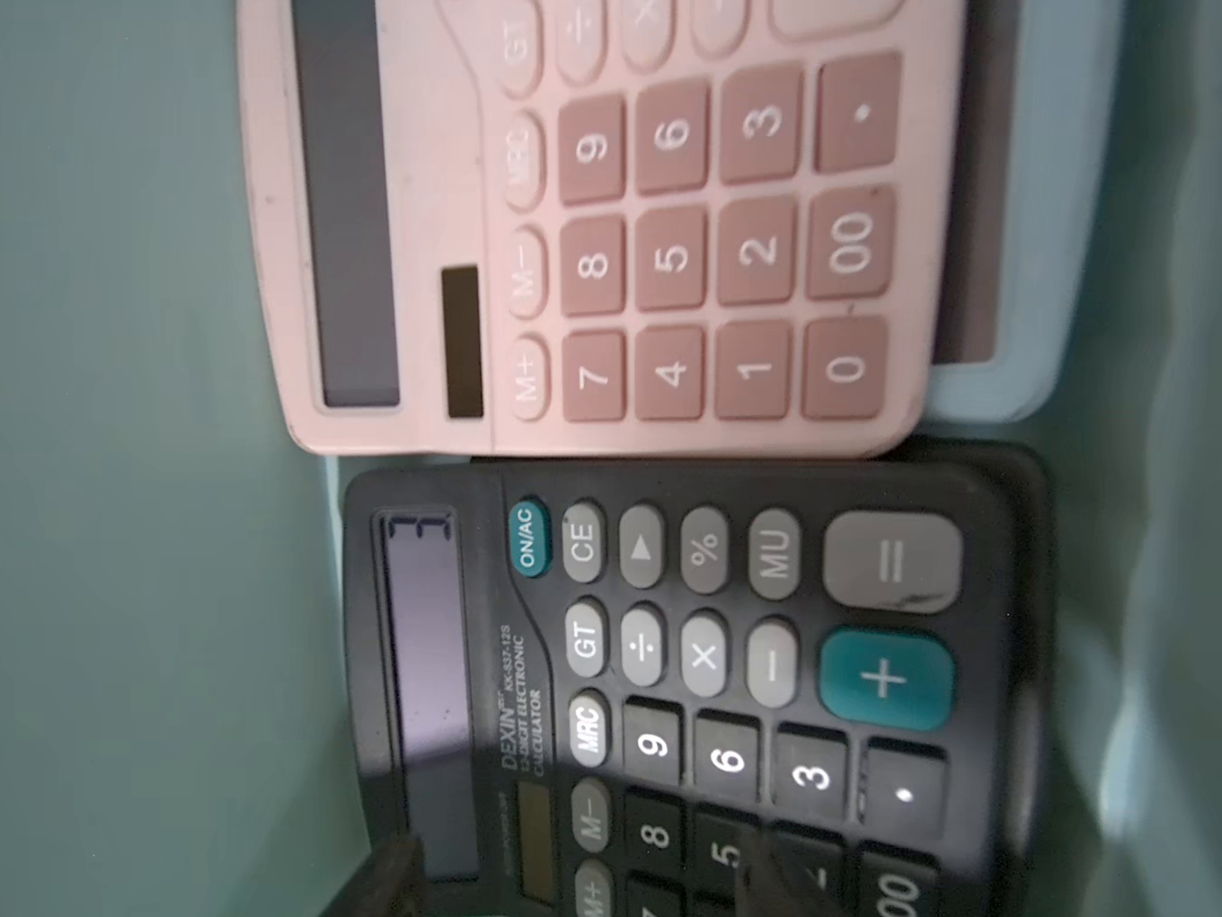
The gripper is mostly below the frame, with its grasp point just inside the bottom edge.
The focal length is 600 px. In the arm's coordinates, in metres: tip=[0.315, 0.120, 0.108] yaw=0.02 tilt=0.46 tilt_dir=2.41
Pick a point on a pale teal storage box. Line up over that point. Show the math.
Pale teal storage box: at (59, 803)
Going straight down, the gripper lands at: (656, 733)
Gap right in the image ≈ -0.095 m
Gap up in the image ≈ 0.001 m
Image right, in the arm's axes = (cos(yaw), sin(yaw)) = (cos(0.02), sin(0.02)) = (1.000, 0.020)
Image up, in the arm's axes = (-sin(yaw), cos(yaw)) = (-0.020, 1.000)
Move = gap right × image right + gap up × image up = -0.095 × (1.000, 0.020) + 0.001 × (-0.020, 1.000) = (-0.095, -0.001) m
Target = tip + move = (0.315, 0.120) + (-0.095, -0.001) = (0.220, 0.119) m
Distance to move = √((-0.095)² + (-0.001)²) = 0.095 m
Lined up before the move (within 0.02 m)? 0.095 ≥ 0.02, so no
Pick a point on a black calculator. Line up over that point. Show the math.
Black calculator: at (659, 656)
Going straight down, the gripper lands at: (656, 733)
Gap right in the image ≈ 0.000 m
Gap up in the image ≈ 0.018 m
Image right, in the arm's axes = (cos(yaw), sin(yaw)) = (cos(0.02), sin(0.02)) = (1.000, 0.020)
Image up, in the arm's axes = (-sin(yaw), cos(yaw)) = (-0.020, 1.000)
Move = gap right × image right + gap up × image up = 0.000 × (1.000, 0.020) + 0.018 × (-0.020, 1.000) = (0.000, 0.018) m
Target = tip + move = (0.315, 0.120) + (0.000, 0.018) = (0.315, 0.138) m
Distance to move = √(0.000² + 0.018²) = 0.018 m
Lined up before the move (within 0.02 m)? 0.018 < 0.02, so yes
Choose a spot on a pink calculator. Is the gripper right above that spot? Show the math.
Pink calculator: at (598, 207)
Going straight down, the gripper lands at: (656, 733)
Gap right in the image ≈ -0.013 m
Gap up in the image ≈ 0.104 m
Image right, in the arm's axes = (cos(yaw), sin(yaw)) = (cos(0.02), sin(0.02)) = (1.000, 0.020)
Image up, in the arm's axes = (-sin(yaw), cos(yaw)) = (-0.020, 1.000)
Move = gap right × image right + gap up × image up = -0.013 × (1.000, 0.020) + 0.104 × (-0.020, 1.000) = (-0.015, 0.104) m
Target = tip + move = (0.315, 0.120) + (-0.015, 0.104) = (0.300, 0.224) m
Distance to move = √((-0.015)² + 0.104²) = 0.105 m
Lined up (within 0.02 m)? 0.105 ≥ 0.02, so no
